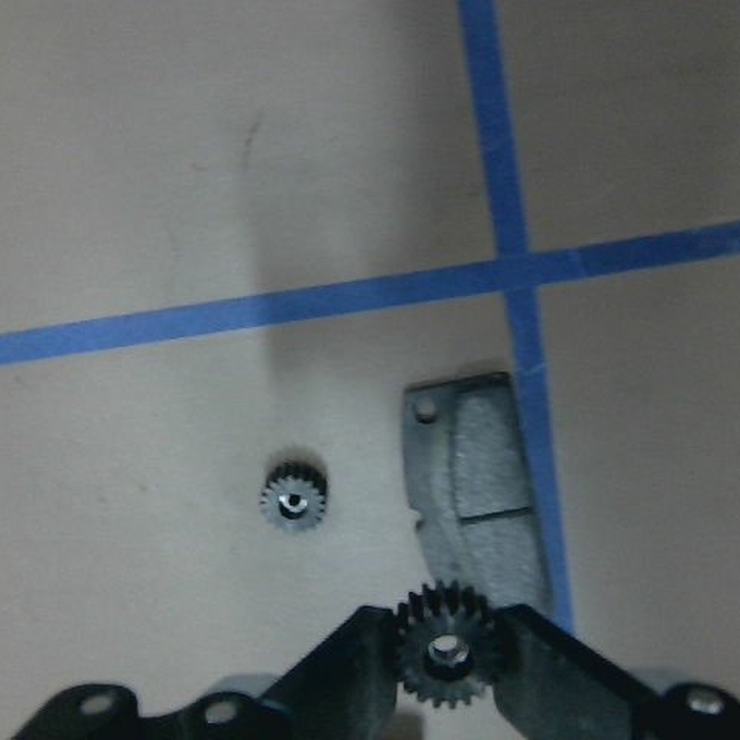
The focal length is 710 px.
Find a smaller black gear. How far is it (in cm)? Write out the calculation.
Pixel: (450, 654)
Edge pixels: (398, 645), (500, 645)
Span in the image = 500 - 398 = 102 px
True span ≈ 2.0 cm
Depth = focal length · true span / span in the image = 710 · 2.0 / 102 = 13.9 cm
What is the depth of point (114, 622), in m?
0.256
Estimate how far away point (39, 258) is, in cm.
21.6
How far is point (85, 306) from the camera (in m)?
0.220
